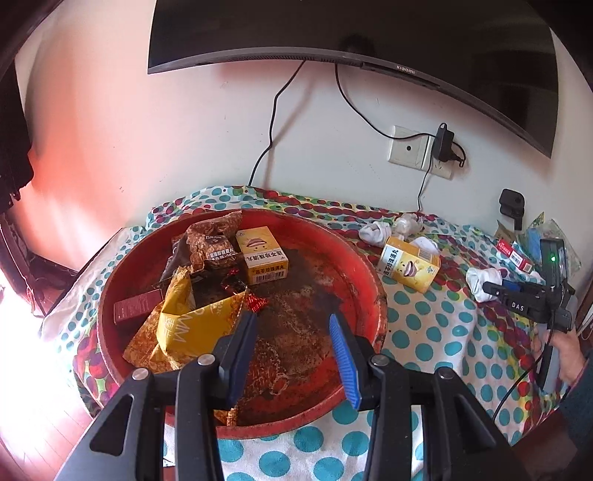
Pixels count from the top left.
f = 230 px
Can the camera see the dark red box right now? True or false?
True.
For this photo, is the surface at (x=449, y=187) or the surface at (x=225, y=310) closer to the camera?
The surface at (x=225, y=310), it seems.
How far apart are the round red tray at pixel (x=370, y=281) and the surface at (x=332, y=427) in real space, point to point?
17 centimetres or so.
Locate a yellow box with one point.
(x=261, y=255)
